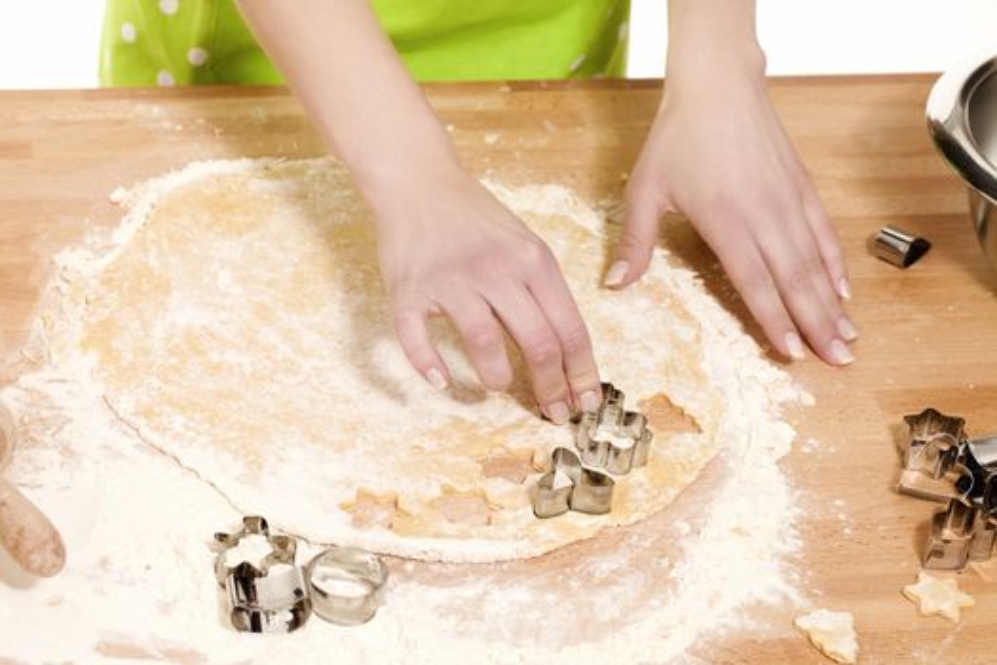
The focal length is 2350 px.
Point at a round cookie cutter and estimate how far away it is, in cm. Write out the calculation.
Position in the image: (346, 584)
Endpoints: (304, 576), (382, 591)
Apparent size = sqrt((382 - 304)^2 + (591 - 576)^2) = 79 px
Physical size ≈ 4.1 cm
Depth = focal length * physical size / apparent size = 2350 * 4.1 / 79 = 122.0 cm
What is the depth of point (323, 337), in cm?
138.4
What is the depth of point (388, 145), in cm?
130.3
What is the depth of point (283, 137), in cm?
155.2
